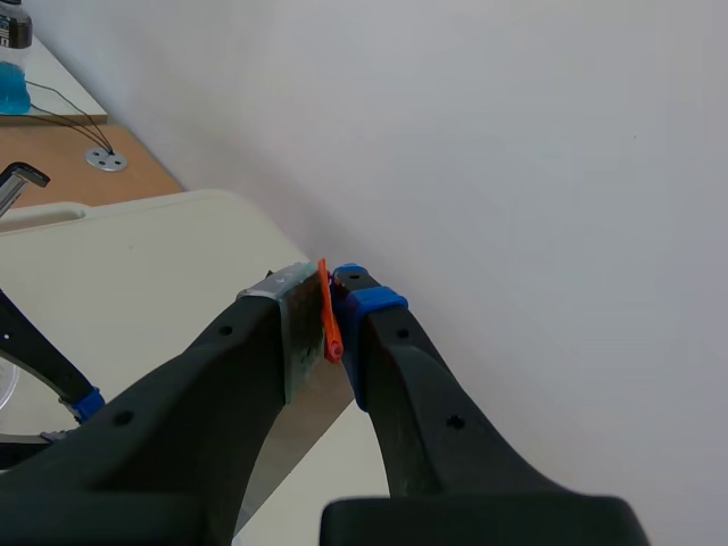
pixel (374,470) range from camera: 439 mm
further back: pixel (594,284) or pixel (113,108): pixel (113,108)
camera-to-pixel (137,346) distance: 414 mm
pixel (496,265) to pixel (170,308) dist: 420 mm
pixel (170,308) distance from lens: 460 mm
